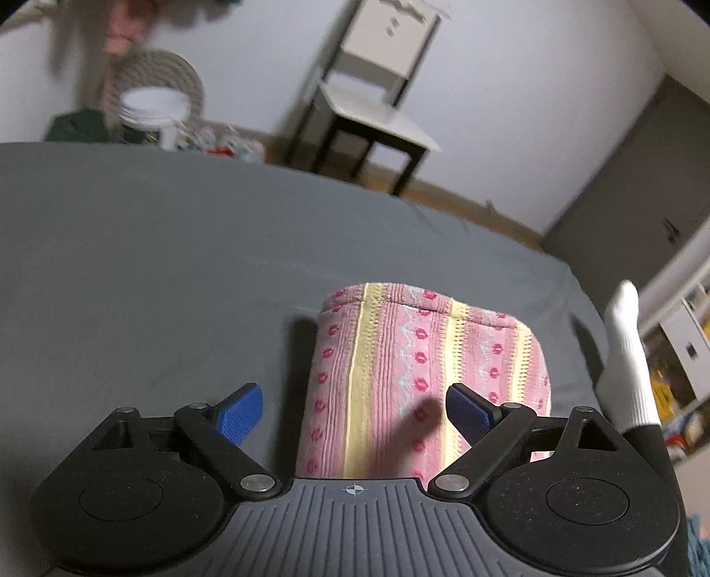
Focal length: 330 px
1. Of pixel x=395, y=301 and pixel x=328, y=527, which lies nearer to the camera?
pixel x=328, y=527
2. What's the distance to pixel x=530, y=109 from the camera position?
140 centimeters
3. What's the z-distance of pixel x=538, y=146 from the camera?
161 centimeters
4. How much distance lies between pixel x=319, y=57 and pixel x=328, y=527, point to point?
147 centimeters
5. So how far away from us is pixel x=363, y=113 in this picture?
101 centimeters
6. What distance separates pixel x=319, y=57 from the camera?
106 centimeters
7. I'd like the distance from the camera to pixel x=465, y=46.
109 centimeters
